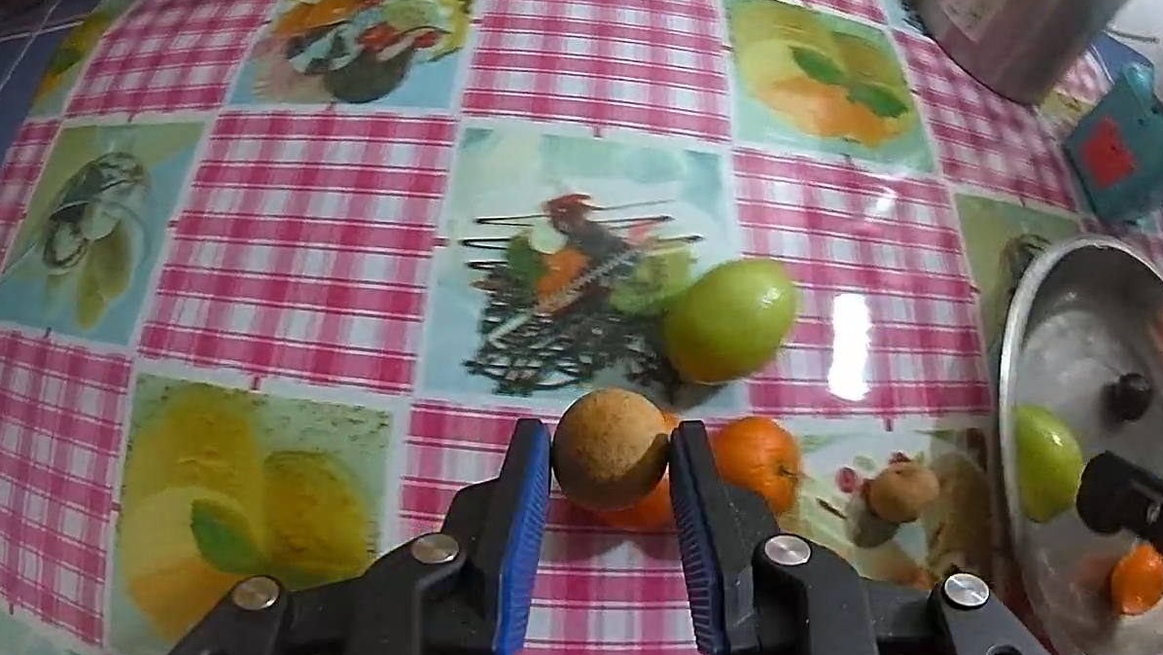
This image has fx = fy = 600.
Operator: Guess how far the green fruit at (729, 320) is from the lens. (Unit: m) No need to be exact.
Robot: 0.19m
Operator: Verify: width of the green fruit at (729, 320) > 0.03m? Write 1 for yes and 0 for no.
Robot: 1
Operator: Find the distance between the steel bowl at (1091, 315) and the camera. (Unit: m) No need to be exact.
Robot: 0.26m
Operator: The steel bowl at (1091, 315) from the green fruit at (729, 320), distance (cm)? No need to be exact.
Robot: 25cm
